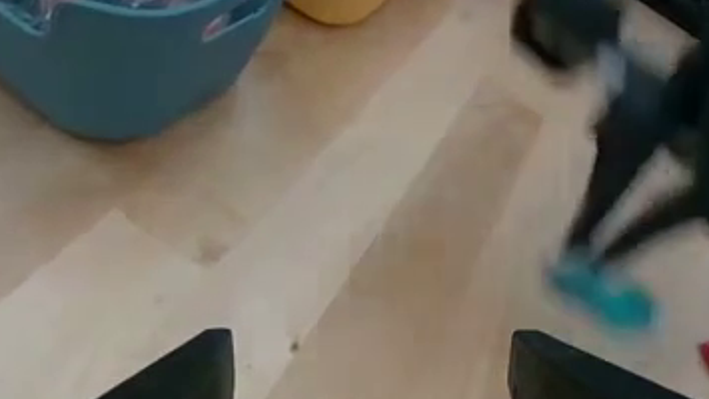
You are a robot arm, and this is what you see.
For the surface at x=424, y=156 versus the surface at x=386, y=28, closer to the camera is the surface at x=424, y=156.
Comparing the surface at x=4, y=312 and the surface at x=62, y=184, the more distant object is the surface at x=62, y=184.
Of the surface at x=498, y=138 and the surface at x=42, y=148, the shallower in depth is the surface at x=42, y=148.
